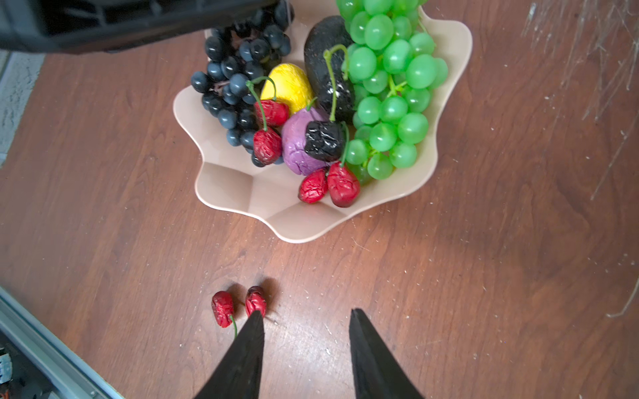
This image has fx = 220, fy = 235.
Comparing the lemon at (285, 86) with the purple fruit at (297, 149), the fingertips are nearer to the purple fruit.
To be level with the fruit bowl at (276, 207), the gripper must still advance 117 mm.
With respect to the gripper tips, the lateral displacement of the fruit bowl at (276, 207) is 26 mm left.
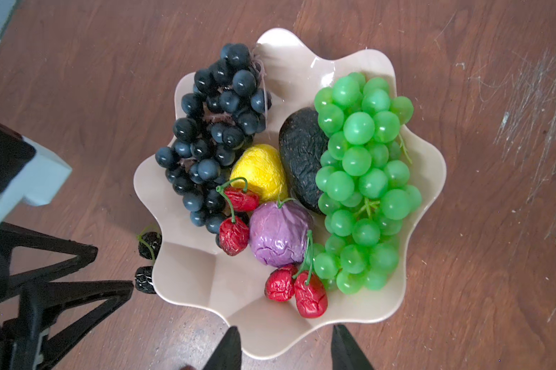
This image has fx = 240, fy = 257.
To be level with the fruit bowl at (195, 275), the gripper must still advance 103 mm.
With respect to the gripper tips, the lateral displacement of the fruit bowl at (195, 275) is 80 mm left.
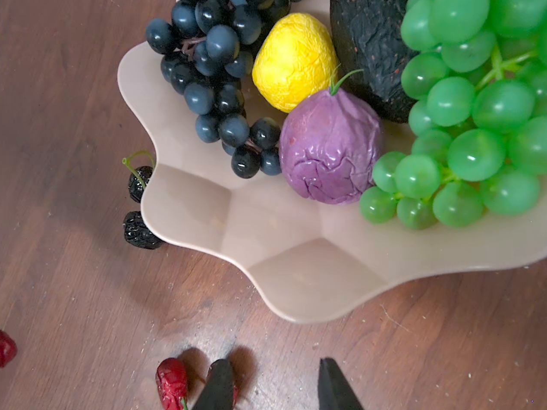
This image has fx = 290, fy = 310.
To be level with the lemon at (294, 60), the gripper must still advance 120 mm.
With respect to the gripper tips, the lateral displacement of the pale fruit bowl at (317, 280) is 21 mm right.
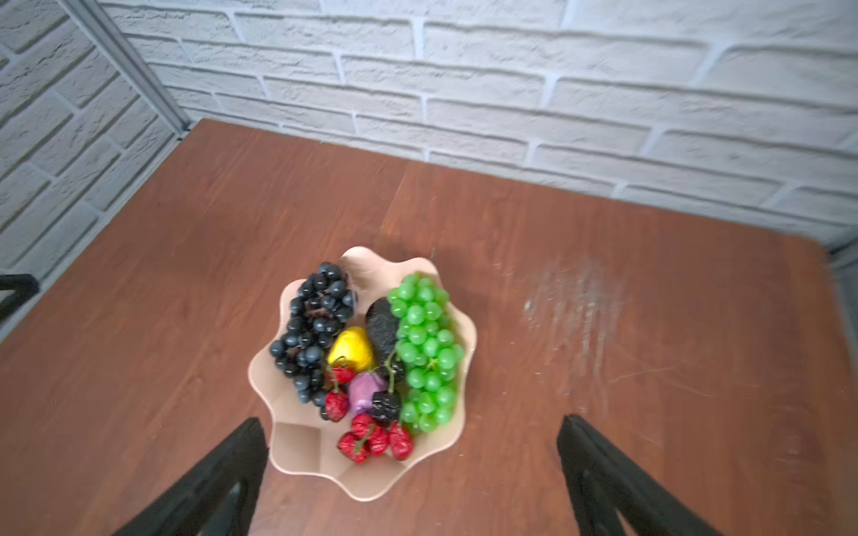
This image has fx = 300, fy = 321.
To be level with the bowl at (298, 456), the gripper must still advance 130 mm.
With respect to the gripper tips, the lateral displacement of the bowl at (298, 456) is 115 mm left.
